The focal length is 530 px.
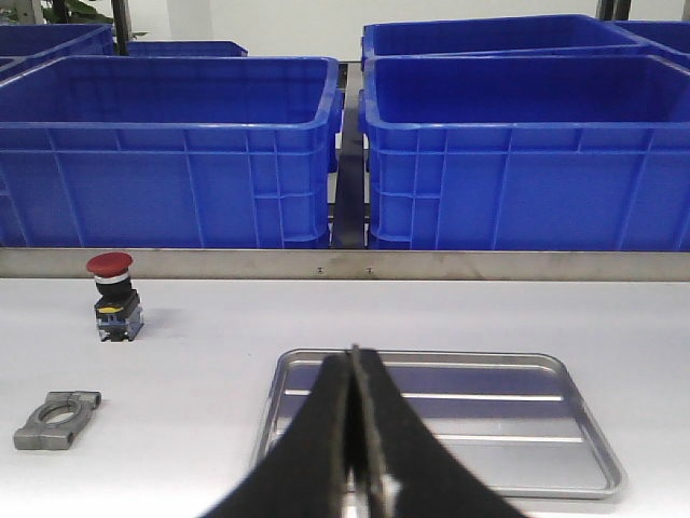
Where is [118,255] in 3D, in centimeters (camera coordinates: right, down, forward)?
(-20.7, 0.7, 47.6)

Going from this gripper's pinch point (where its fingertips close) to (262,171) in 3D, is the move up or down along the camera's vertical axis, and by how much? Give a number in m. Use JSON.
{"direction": "up", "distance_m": 0.109}

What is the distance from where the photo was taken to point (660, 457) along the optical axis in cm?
34.6

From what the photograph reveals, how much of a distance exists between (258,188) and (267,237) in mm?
59

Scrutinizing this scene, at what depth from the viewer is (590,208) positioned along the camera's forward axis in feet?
1.733

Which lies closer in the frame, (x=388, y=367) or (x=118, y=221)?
(x=388, y=367)

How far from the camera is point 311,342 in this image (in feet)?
1.558

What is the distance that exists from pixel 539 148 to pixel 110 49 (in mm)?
760

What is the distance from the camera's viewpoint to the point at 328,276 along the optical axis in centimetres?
57.9

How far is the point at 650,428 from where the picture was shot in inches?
14.54

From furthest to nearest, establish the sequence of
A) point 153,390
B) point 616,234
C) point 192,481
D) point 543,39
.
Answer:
1. point 543,39
2. point 616,234
3. point 153,390
4. point 192,481

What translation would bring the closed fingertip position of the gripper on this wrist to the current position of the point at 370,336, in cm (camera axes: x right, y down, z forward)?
(1.8, 4.9, 36.4)

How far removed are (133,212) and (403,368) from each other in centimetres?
33.2

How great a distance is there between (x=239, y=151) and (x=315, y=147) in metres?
0.074

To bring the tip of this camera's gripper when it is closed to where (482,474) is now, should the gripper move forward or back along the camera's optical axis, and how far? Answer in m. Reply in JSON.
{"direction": "forward", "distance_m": 0.215}

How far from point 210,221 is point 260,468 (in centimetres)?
51.0

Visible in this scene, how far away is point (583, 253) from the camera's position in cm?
54.7

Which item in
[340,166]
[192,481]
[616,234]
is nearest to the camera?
[192,481]

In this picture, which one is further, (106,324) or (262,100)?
(262,100)

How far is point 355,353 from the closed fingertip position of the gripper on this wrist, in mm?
13

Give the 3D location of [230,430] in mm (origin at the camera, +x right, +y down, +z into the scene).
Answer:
(-84, 128, 374)

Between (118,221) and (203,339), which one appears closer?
(203,339)

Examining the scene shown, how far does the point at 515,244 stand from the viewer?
0.553 m

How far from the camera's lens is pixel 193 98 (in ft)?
2.488

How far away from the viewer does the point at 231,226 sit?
0.563 metres

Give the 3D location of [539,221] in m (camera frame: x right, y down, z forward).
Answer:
(0.193, -0.026, 0.538)

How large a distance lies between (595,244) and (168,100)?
592 millimetres
